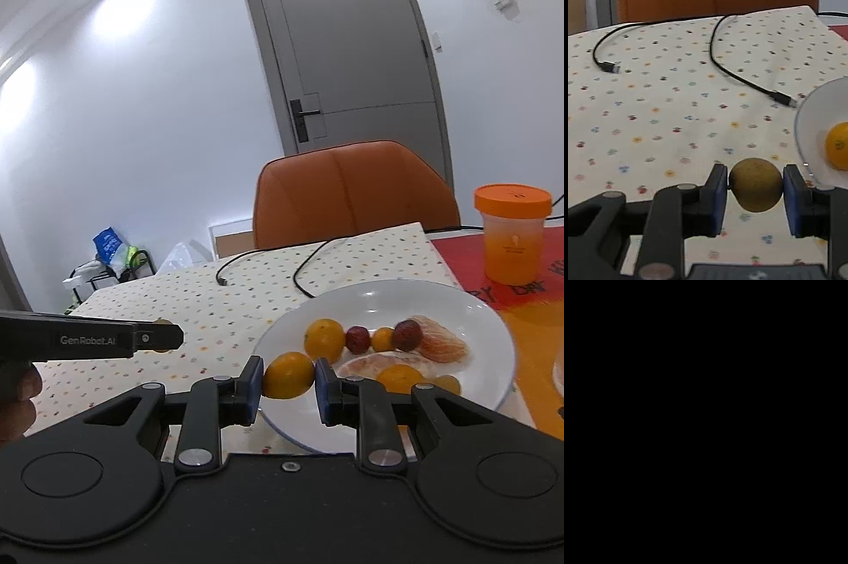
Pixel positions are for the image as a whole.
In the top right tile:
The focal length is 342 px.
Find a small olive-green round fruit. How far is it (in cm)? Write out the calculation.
Position in the image: (755, 183)
Edge pixels: (742, 159), (771, 208)
Size in pixels = √((771 − 742)² + (208 − 159)²) = 57 px
Real size ≈ 2.4 cm
Depth = focal length × real size / size in pixels = 342 × 2.4 / 57 = 14.4 cm
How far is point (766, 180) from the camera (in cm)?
13.5
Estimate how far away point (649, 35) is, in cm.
43.3
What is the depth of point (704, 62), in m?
0.39
